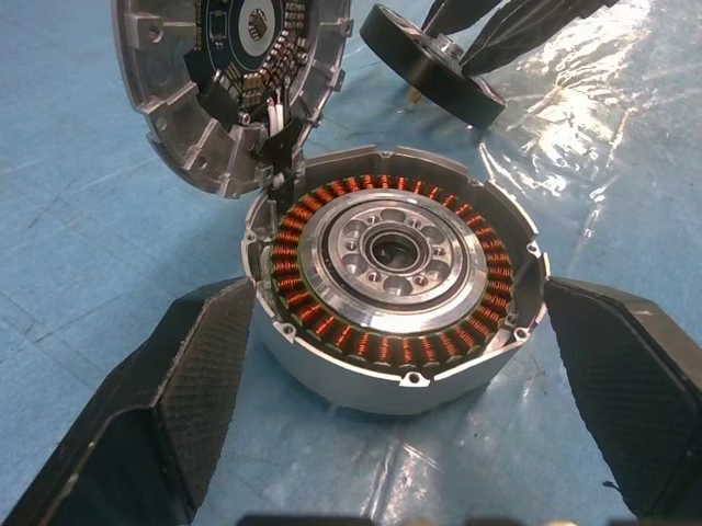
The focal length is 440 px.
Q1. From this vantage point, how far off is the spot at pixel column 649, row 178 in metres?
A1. ~0.215 meters

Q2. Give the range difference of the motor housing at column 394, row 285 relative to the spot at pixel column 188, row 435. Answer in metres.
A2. ~0.063 meters

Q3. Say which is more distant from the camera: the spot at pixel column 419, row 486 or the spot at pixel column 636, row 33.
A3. the spot at pixel column 636, row 33

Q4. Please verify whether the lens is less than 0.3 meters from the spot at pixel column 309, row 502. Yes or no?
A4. yes

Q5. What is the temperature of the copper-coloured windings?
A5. The temperature of the windings cannot be determined from the photo.

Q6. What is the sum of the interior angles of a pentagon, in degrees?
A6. 540 degrees.

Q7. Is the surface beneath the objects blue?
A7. Yes, it is blue.

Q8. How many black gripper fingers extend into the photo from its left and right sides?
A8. Two black gripper fingers extend into the photo.

